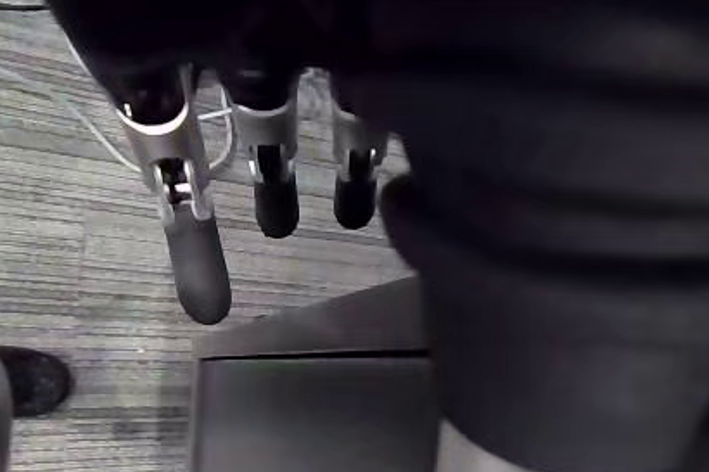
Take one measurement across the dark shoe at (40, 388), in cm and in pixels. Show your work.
True span ≈ 6.4 cm
Opposite edges: (27, 349), (48, 411)
Apparent span = √((48 − 27)² + (411 − 349)²) = 65 px
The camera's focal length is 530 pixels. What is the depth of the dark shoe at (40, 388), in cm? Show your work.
Depth = focal length × true span / apparent span = 530 × 6.4 / 65 = 52.2 cm
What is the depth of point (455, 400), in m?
0.079
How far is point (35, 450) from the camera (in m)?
0.512
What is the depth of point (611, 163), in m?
0.057
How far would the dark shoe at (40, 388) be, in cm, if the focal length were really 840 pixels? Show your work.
Depth = focal length × true span / apparent span = 840 × 6.4 / 65 = 82.7 cm
